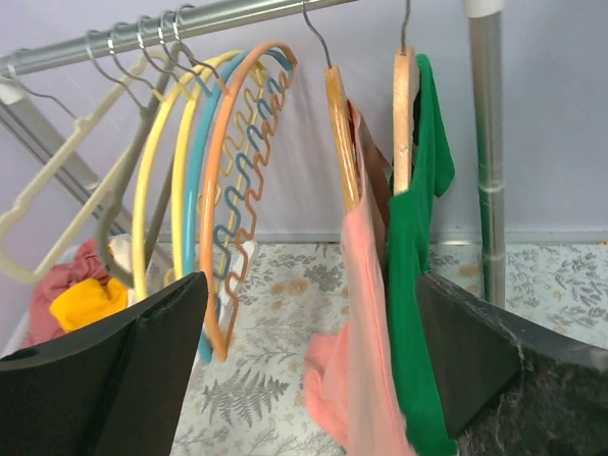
the spot at pixel <305, 403> minus the spot at pixel <543, 95> depth (centimetres) ... 10.0
the spot at pixel <569, 216> distance to camera (centimetres) ... 68.0
distant one of the spot at pixel <438, 32>, the spot at pixel <242, 353> ... spot at pixel <242, 353>
the spot at pixel <328, 19> depth from viewpoint (centimetres) ... 52.5
estimated depth of the spot at pixel <381, 76> (centimetres) ... 56.3
the spot at pixel <543, 95> to the spot at pixel <305, 403> dist (centimetres) ... 57.3
